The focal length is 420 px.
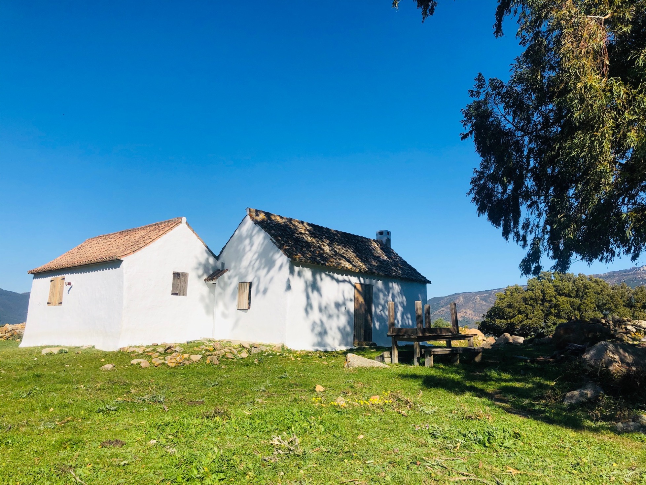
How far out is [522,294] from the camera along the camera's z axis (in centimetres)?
3306

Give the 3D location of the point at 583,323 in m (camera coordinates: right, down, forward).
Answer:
(9.37, 2.90, 14.97)

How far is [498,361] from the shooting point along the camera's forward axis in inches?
525

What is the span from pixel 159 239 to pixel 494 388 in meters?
14.7

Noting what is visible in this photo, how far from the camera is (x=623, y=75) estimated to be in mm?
11789

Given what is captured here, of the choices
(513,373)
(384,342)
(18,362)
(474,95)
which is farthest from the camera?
(384,342)

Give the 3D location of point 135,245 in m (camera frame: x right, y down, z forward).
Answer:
(-8.17, 0.13, 18.12)

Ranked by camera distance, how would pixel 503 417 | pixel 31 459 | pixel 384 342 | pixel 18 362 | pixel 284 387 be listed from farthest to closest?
pixel 384 342
pixel 18 362
pixel 284 387
pixel 503 417
pixel 31 459

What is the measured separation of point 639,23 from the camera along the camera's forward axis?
11477mm

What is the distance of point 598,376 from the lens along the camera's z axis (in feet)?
30.6

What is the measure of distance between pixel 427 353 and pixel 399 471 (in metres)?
8.29

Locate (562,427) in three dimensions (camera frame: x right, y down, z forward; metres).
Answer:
(3.94, 3.04, 6.85)

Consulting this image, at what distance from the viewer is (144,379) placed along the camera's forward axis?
10398 mm

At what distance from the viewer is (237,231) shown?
20.7 meters

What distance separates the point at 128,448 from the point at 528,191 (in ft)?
50.2

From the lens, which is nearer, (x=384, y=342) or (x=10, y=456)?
(x=10, y=456)

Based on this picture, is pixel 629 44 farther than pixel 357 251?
No

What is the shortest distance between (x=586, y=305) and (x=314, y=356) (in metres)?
26.4

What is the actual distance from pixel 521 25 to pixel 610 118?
4691 mm

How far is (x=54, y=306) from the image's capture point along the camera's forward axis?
2034 centimetres

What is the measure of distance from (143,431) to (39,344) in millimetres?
18614

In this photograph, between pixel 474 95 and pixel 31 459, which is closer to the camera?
pixel 31 459

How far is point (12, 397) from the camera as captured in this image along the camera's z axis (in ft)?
27.2
